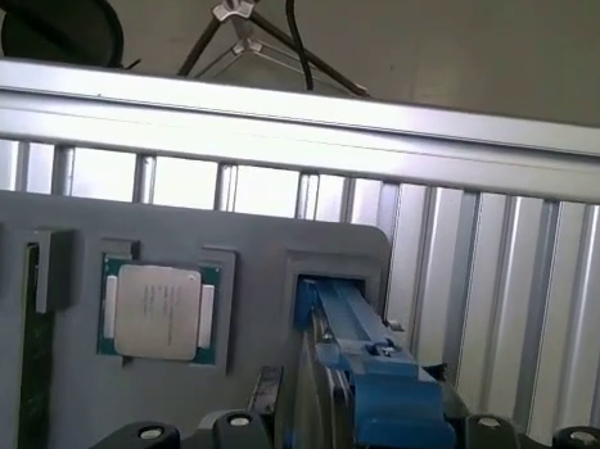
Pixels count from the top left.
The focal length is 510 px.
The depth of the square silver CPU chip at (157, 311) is 22.6 centimetres.
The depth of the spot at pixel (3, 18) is 102.0 centimetres.
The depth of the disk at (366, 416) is 11.1 centimetres.
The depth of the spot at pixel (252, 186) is 25.2 centimetres.
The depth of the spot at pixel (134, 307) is 22.6 centimetres.
